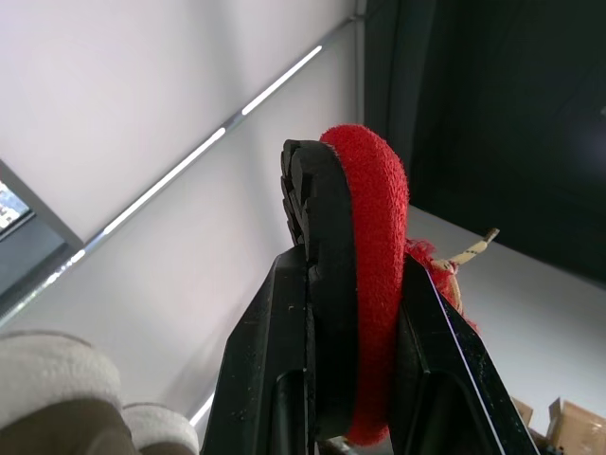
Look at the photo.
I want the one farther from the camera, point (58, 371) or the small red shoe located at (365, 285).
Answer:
point (58, 371)
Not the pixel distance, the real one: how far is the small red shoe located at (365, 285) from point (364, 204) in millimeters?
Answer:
15 millimeters
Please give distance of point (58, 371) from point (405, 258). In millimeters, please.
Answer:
178 millimeters
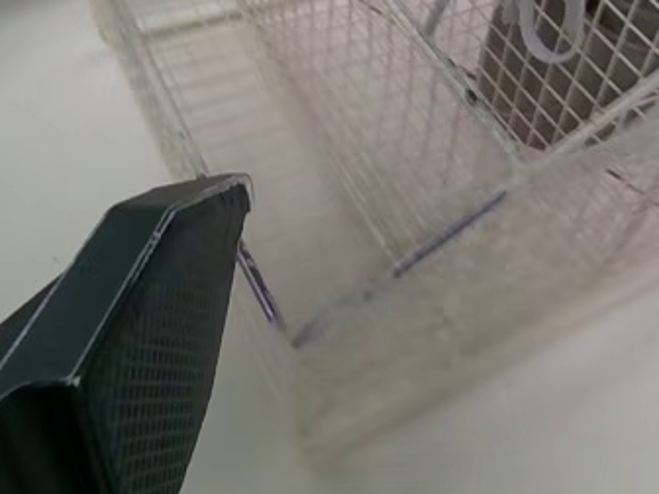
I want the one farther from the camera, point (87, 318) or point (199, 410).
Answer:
point (199, 410)
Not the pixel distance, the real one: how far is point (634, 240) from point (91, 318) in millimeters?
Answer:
260 millimeters
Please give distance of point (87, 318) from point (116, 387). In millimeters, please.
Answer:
6 millimeters
